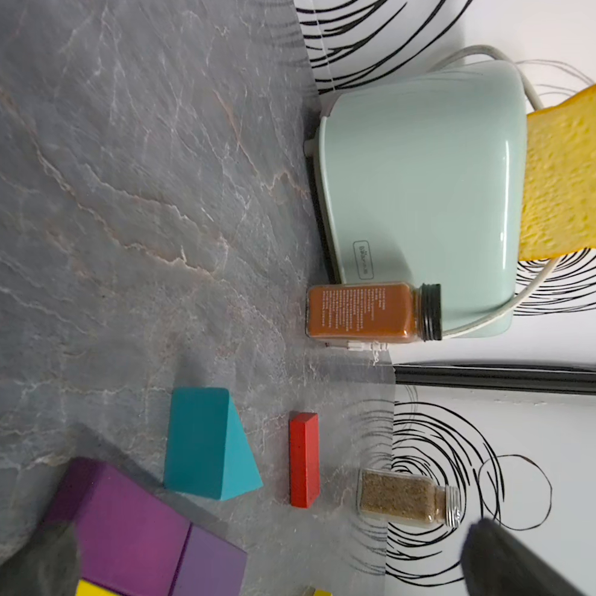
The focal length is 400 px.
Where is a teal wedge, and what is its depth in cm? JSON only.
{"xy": [206, 442], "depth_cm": 17.0}
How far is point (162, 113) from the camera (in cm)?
17.9
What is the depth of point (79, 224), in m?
0.14
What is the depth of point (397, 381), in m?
0.88
